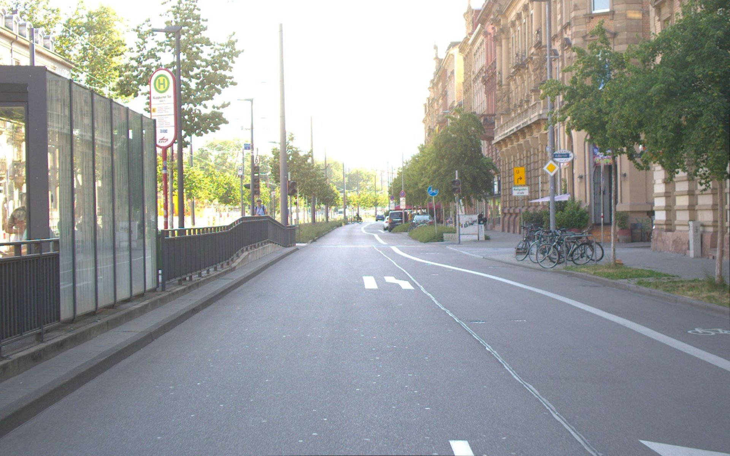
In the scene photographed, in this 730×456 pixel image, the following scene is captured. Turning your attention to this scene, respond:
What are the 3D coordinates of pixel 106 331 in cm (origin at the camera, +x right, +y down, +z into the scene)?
(-281, 118, 1429)

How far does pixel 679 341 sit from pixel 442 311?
5.26m

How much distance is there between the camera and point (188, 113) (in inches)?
898

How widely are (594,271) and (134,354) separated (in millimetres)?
21495

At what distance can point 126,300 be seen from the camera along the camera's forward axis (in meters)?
16.7

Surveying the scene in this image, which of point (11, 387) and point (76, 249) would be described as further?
point (76, 249)

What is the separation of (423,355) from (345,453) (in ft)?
19.1

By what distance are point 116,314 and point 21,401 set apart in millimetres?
6417

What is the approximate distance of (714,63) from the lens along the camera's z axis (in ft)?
75.1

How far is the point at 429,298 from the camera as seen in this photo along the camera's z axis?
23.9m

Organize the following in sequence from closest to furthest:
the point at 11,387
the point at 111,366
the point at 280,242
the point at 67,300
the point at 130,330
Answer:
the point at 11,387 → the point at 111,366 → the point at 67,300 → the point at 130,330 → the point at 280,242

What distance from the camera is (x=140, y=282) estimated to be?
1781cm

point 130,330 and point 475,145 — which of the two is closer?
point 130,330

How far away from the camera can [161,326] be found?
630 inches

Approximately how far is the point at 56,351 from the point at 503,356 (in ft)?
16.1

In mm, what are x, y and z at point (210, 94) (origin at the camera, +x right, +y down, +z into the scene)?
(-2956, -2480, 25315)

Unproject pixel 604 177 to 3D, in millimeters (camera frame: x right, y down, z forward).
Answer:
(10869, -2059, 58534)

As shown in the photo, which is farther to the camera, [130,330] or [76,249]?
[130,330]

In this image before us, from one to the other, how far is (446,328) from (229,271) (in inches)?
438

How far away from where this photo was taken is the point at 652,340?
16.3 meters

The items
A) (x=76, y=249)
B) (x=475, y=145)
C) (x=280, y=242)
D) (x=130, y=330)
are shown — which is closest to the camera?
(x=76, y=249)

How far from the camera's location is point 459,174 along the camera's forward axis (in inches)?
2872

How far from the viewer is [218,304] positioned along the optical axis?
20699 millimetres
